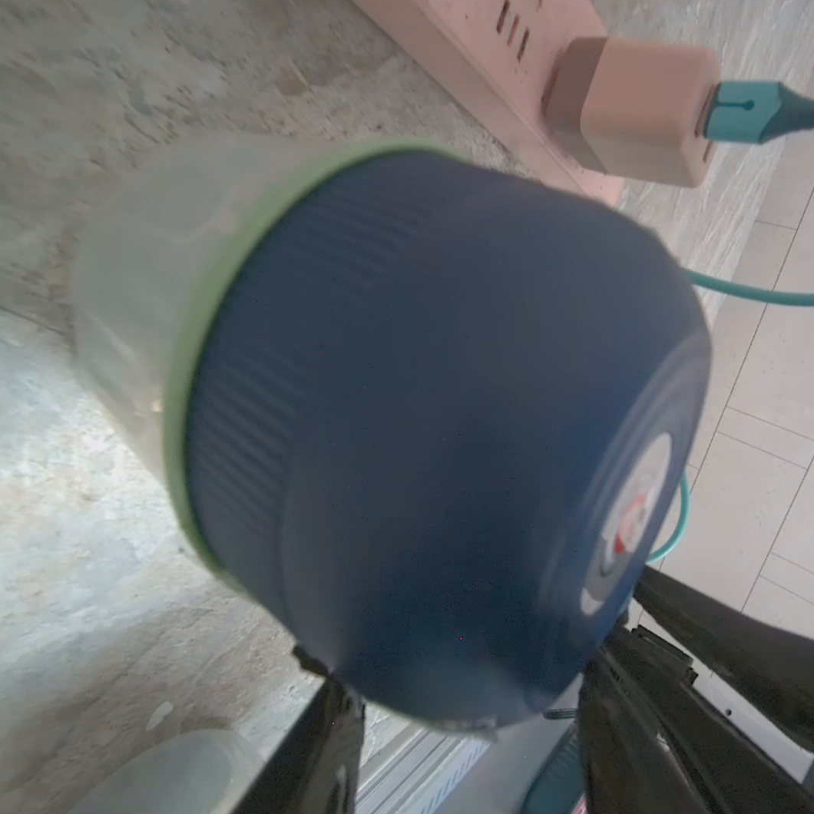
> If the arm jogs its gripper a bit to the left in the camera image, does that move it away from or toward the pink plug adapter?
Away from.
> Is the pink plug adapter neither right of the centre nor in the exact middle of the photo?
No.
